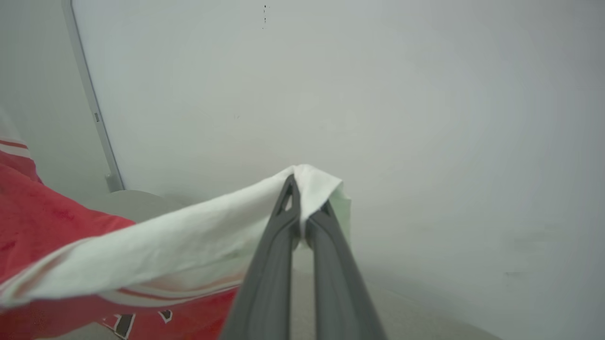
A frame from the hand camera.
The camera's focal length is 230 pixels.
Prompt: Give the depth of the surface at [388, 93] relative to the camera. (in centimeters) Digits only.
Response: 48.1

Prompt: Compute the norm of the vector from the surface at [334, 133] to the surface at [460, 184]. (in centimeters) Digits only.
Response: 29.0

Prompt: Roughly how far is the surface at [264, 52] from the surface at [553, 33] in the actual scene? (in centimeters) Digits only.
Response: 54.8

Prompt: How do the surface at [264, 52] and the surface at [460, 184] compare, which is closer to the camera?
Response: surface at [460, 184]

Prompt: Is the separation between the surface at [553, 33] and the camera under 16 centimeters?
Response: No

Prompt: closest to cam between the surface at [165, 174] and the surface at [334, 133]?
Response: surface at [334, 133]

